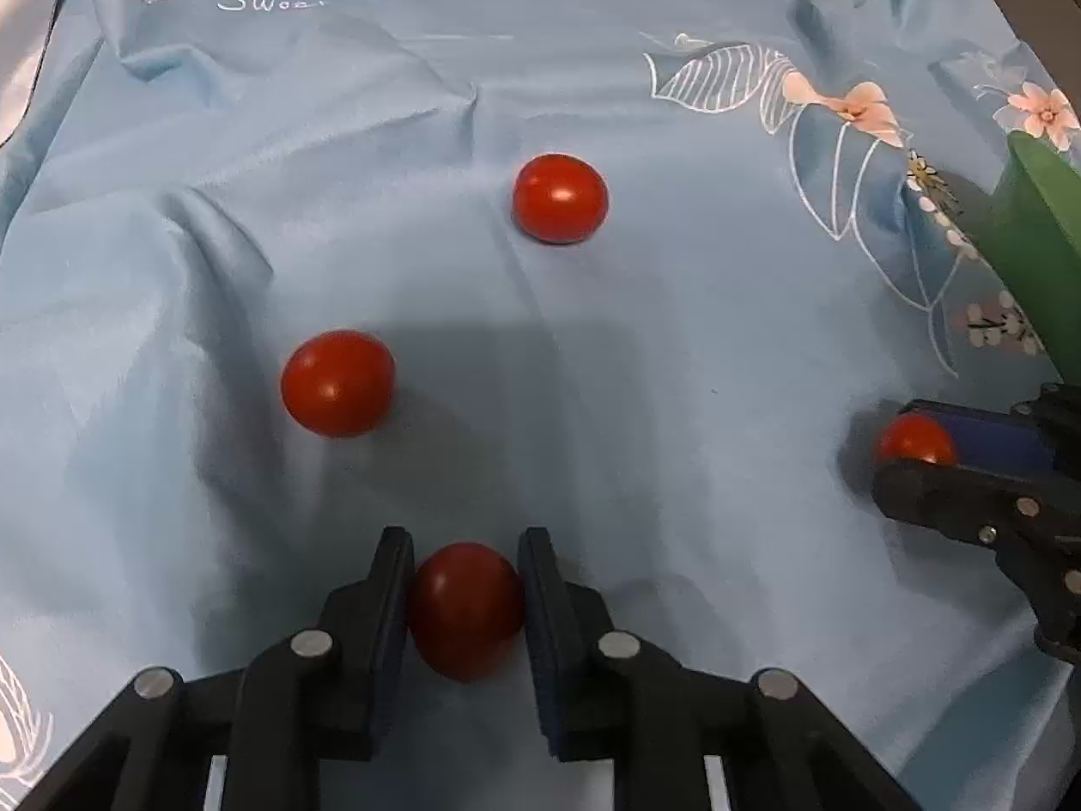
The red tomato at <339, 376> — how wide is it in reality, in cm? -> approximately 2.9 centimetres
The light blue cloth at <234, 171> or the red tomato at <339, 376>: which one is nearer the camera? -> the red tomato
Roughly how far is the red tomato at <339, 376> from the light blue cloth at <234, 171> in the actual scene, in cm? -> approximately 9.4 centimetres
